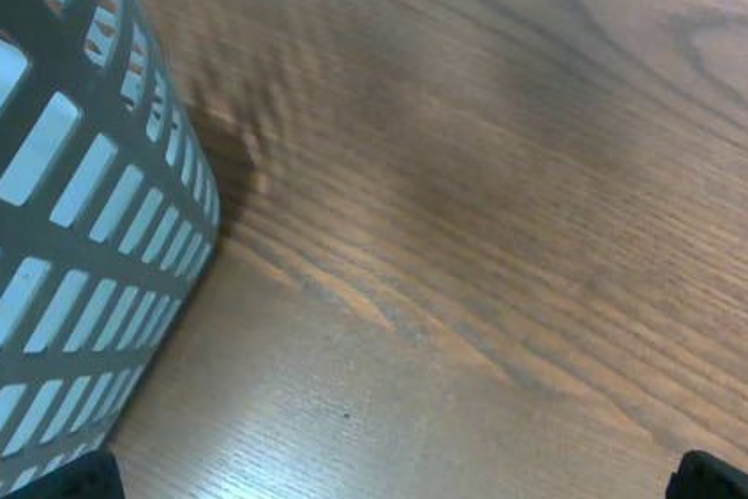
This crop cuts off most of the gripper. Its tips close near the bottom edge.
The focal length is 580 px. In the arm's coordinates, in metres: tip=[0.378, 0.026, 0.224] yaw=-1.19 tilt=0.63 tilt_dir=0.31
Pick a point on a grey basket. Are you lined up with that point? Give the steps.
Grey basket: pixel (20, 198)
Where the gripper would land if lowered vertically: (365, 415)
Offset right in the picture ≈ -0.080 m
Offset up in the picture ≈ 0.056 m
Picture right, in the arm's axes = (cos(yaw), sin(yaw)) = (cos(-1.19), sin(-1.19)) = (0.372, -0.928)
Picture up, in the arm's axes = (-sin(yaw), cos(yaw)) = (0.928, 0.372)
Move = offset right × picture right + offset up × picture up = -0.080 × (0.372, -0.928) + 0.056 × (0.928, 0.372) = (0.022, 0.095) m
Goal = tip + move = (0.378, 0.026) + (0.022, 0.095) = (0.400, 0.121) m
Distance to move = √(0.022² + 0.095²) = 0.098 m
Lined up (within 0.02 m)? 0.098 ≥ 0.02, so no
